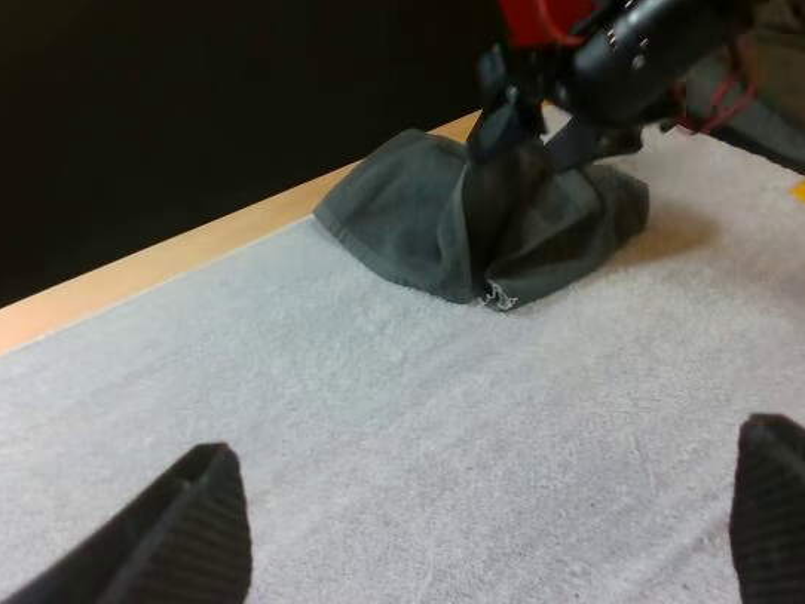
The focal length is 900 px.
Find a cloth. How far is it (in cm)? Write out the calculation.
Pixel: (502, 232)
Endpoints: (326, 196), (624, 241)
Span in pixels = sqrt((624 - 326)**2 + (241 - 196)**2) = 301 px
Physical span ~ 24.0 cm
Depth = focal length * physical span / span in pixels = 900 * 24.0 / 301 = 71.8 cm
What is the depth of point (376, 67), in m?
0.97
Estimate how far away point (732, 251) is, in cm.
70.1
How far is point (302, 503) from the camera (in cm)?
49.3
